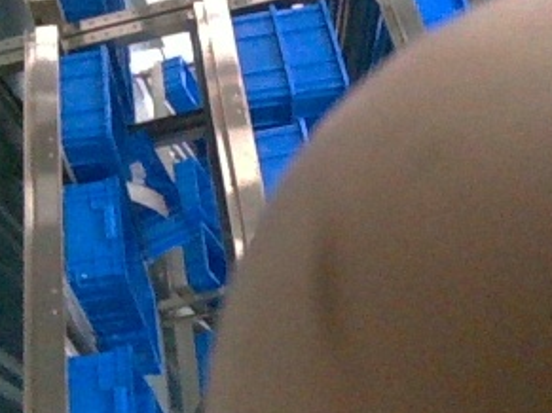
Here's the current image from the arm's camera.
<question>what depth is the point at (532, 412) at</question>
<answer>About 0.059 m.</answer>
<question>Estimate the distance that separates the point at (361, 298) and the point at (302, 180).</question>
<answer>They're about 0.019 m apart.</answer>
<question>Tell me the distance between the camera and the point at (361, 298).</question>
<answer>0.069 m from the camera.</answer>
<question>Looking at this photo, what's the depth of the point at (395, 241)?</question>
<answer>Roughly 0.068 m.</answer>
